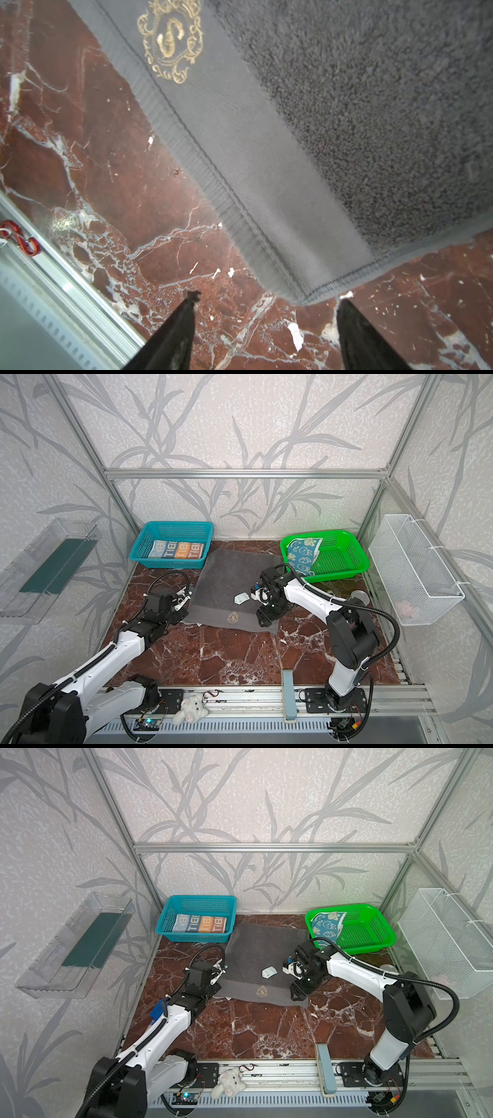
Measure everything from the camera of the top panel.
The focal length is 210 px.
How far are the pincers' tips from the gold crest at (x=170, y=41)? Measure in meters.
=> 0.156 meters away.
